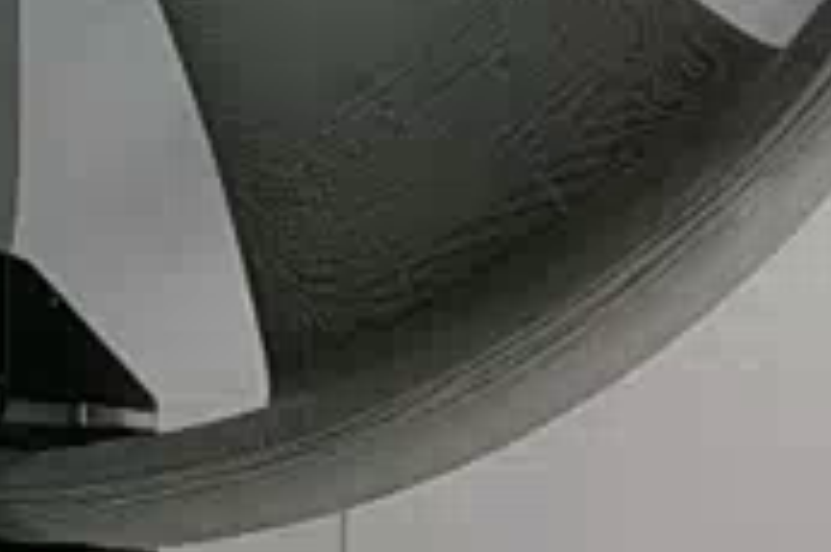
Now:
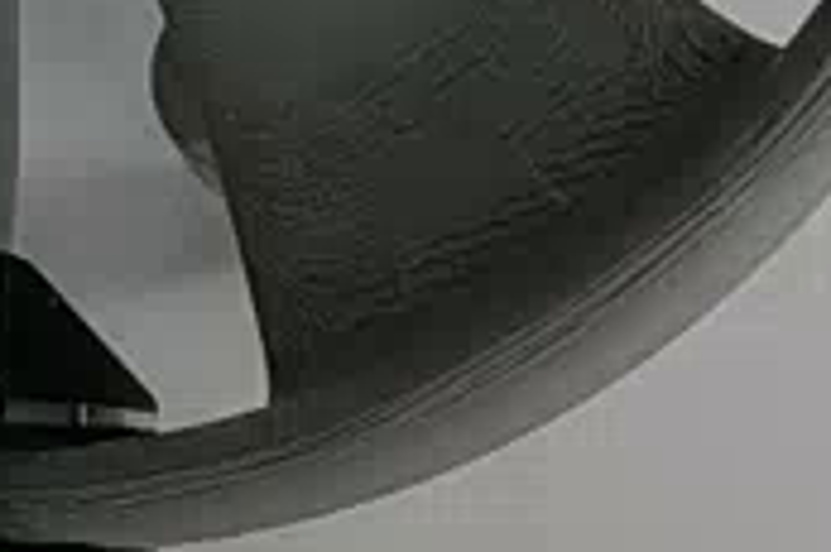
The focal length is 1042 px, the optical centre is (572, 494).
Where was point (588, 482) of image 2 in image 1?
out of view
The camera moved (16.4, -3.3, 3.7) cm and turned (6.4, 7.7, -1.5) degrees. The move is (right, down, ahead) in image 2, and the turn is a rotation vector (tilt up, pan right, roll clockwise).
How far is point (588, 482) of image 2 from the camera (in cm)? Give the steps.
In image 1: out of view, so can't triangulate
Depth by eye ~ 34.9 cm
